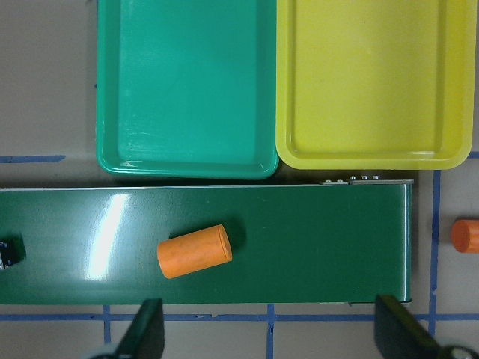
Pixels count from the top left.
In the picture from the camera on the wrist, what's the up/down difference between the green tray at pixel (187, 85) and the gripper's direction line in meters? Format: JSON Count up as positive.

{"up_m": 0.161}

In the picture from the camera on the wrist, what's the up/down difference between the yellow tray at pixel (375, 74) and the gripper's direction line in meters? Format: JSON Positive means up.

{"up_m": 0.177}

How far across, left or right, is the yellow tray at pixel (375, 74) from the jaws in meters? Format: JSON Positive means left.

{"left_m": -0.179}

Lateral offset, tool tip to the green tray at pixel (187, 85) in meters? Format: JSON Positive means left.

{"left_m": 0.090}

